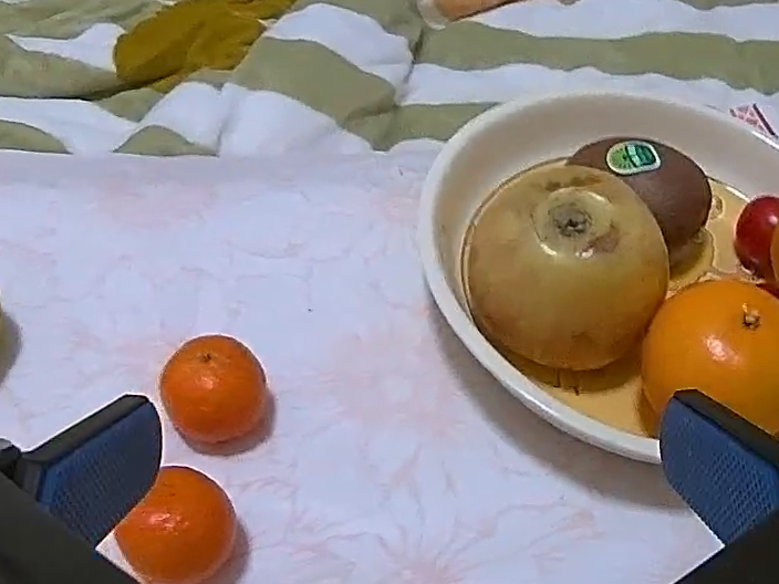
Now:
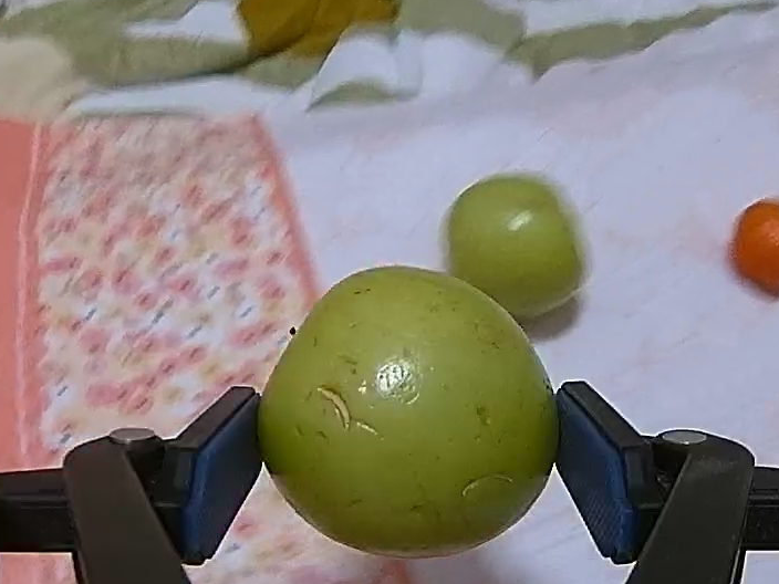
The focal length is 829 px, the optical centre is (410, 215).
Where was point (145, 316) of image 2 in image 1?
out of view
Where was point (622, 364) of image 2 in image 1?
out of view
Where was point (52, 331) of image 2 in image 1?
out of view
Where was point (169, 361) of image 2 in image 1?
out of view
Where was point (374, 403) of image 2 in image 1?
out of view
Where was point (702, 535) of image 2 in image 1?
on the gripper
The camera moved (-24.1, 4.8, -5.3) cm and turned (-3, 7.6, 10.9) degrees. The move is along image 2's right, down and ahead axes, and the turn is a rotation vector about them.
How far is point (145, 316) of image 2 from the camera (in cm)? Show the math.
Same point in image 1: out of view, so can't triangulate
Depth ≈ 29.6 cm
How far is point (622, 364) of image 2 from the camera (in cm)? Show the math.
Same point in image 1: out of view, so can't triangulate
Depth ≈ 29.1 cm
